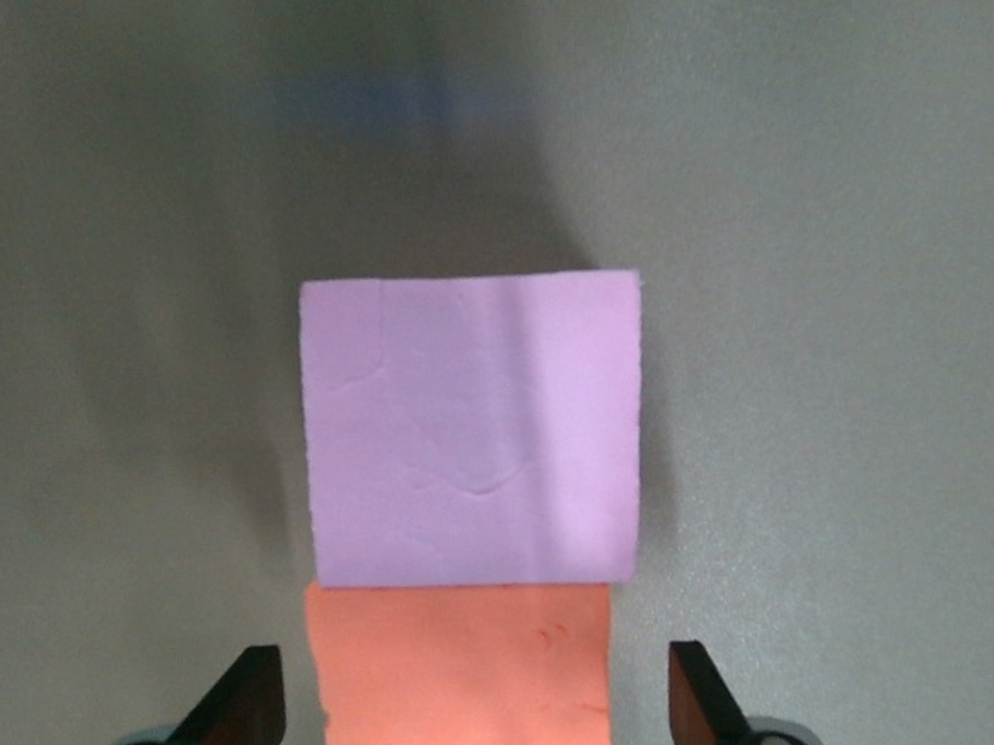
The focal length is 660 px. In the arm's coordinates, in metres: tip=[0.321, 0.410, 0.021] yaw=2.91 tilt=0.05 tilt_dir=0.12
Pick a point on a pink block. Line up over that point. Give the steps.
Pink block: pixel (471, 427)
Spot straight below the gripper: (477, 651)
Offset right in the picture ~ 0.003 m
Offset up in the picture ~ 0.061 m
Picture right, in the arm's axes = (cos(yaw), sin(yaw)) = (cos(2.91), sin(2.91)) = (-0.973, 0.230)
Picture up, in the arm's axes = (-sin(yaw), cos(yaw)) = (-0.230, -0.973)
Move = offset right * picture right + offset up * picture up = 0.003 * (-0.973, 0.230) + 0.061 * (-0.230, -0.973) = (-0.017, -0.059) m
Goal = tip + move = (0.321, 0.410) + (-0.017, -0.059) = (0.304, 0.351) m
Length of the move = sqrt((-0.017)**2 + (-0.059)**2) = 0.061 m
Lined up to begin with (within 0.02 m)? 0.061 >= 0.02, so no
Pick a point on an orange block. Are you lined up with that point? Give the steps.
Orange block: pixel (462, 699)
Spot straight below the gripper: (477, 651)
Offset right in the picture ~ 0.001 m
Offset up in the picture ~ 0.006 m (measured parallel to the ground, though from here the point appears below the landing spot)
Picture right, in the arm's axes = (cos(yaw), sin(yaw)) = (cos(2.91), sin(2.91)) = (-0.973, 0.230)
Picture up, in the arm's axes = (-sin(yaw), cos(yaw)) = (-0.230, -0.973)
Move = offset right * picture right + offset up * picture up = 0.001 * (-0.973, 0.230) + 0.006 * (-0.230, -0.973) = (-0.002, -0.006) m
Goal = tip + move = (0.321, 0.410) + (-0.002, -0.006) = (0.319, 0.404) m
Length of the move = sqrt((-0.002)**2 + (-0.006)**2) = 0.006 m
Lined up (within 0.02 m)? 0.006 < 0.02, so yes
